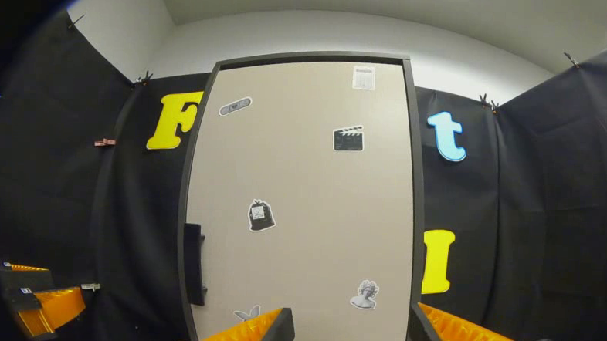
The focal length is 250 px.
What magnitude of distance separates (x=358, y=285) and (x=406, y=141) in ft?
0.758

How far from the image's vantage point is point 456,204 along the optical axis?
2.671ft

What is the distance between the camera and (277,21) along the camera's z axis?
1.190m

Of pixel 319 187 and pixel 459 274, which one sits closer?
pixel 319 187

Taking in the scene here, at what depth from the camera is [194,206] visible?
34.6 centimetres

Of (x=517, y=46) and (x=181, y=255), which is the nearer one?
(x=181, y=255)

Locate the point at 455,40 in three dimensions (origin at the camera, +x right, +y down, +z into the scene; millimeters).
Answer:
(1002, -1111, 1285)

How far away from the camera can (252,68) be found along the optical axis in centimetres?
41.6

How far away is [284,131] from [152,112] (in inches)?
35.23

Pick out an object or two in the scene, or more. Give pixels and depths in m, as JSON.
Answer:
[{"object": "closed cabinet door", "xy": [303, 238], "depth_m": 0.306}]

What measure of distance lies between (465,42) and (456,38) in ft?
0.231

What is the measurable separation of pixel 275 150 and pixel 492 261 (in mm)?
992

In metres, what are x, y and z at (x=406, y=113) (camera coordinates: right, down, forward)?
(0.149, -0.101, 0.336)

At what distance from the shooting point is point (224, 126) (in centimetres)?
38.2

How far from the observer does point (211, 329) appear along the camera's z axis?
0.283 m

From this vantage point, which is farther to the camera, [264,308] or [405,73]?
[405,73]

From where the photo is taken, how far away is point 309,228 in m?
0.308

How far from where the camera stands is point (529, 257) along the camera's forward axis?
1.849 ft
